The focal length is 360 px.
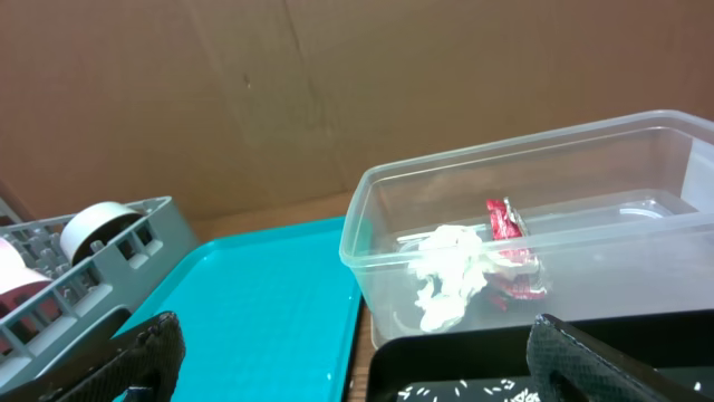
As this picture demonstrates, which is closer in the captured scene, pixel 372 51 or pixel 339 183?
pixel 372 51

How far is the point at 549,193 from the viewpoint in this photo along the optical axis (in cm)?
41.3

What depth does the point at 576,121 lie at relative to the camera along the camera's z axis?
1.804ft

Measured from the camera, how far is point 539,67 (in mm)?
519

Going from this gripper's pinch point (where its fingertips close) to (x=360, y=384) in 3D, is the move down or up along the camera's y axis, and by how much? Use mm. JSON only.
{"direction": "down", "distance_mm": 116}

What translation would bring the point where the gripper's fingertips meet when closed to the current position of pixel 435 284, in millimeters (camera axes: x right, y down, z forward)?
(61, 29, 177)

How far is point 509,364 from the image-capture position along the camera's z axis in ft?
0.853

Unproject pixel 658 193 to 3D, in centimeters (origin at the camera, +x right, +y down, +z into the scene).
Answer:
(32.3, -0.6, 38.0)

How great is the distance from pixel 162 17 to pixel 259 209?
0.356m

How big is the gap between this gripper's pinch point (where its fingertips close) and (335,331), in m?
0.277

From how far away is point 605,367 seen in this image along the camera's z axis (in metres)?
0.067

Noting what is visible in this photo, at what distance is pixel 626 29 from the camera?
482mm

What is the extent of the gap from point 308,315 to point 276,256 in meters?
0.151

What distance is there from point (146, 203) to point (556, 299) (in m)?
0.596

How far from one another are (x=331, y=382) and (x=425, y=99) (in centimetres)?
42.5

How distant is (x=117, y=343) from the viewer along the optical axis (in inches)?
2.89

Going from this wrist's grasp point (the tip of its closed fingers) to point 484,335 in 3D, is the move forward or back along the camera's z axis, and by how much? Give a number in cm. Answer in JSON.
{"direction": "forward", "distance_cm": 16.1}

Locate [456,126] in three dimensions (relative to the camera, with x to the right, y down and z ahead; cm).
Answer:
(16.4, -11.6, 57.7)

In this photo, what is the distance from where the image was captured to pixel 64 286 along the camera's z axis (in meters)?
0.408

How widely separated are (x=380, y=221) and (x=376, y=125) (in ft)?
0.736

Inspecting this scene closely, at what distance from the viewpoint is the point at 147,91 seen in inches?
24.54

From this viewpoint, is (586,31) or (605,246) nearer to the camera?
(605,246)

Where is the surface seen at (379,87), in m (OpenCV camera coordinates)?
(0.040, -0.174, 0.564)

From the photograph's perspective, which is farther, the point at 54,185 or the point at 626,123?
the point at 54,185

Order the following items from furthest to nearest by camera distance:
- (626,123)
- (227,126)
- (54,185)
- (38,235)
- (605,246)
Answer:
(54,185) > (38,235) > (227,126) > (626,123) > (605,246)

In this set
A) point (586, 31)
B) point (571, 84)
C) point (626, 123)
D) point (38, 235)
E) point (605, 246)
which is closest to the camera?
point (605, 246)
